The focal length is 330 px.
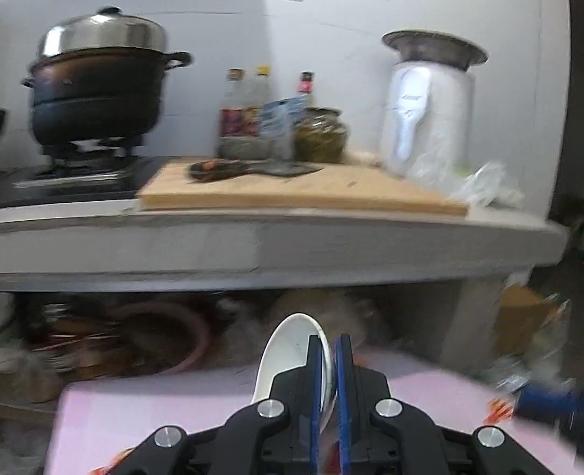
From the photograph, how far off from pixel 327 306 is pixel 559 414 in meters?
0.472

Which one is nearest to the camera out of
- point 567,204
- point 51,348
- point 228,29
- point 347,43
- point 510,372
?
point 51,348

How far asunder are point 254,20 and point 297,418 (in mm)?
942

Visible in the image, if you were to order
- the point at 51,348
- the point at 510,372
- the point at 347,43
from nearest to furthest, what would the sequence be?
the point at 51,348 < the point at 510,372 < the point at 347,43

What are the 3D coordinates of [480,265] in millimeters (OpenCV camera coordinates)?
(294, 40, 456)

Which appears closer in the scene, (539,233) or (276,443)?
(276,443)

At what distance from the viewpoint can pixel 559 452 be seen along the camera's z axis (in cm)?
31.4

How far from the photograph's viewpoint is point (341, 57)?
838 mm

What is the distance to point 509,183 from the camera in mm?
588

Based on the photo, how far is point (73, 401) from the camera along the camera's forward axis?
1.249 ft

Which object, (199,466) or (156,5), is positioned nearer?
(199,466)

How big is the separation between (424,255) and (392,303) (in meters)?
0.400

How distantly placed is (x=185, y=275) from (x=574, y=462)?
655mm

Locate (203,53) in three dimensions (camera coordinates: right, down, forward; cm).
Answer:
(-24.6, -48.9, 76.2)

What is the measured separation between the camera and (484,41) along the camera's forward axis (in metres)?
0.894

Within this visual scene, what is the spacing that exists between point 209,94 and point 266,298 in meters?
0.546

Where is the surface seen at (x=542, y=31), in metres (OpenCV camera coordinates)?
(1.038, -0.943, 0.909)

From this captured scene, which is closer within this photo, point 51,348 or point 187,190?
point 187,190

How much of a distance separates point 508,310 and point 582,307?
198.5cm

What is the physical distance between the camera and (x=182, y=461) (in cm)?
6.0

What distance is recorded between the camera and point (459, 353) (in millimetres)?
595

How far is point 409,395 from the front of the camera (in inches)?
19.20

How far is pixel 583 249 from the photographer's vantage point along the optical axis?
312.7 centimetres
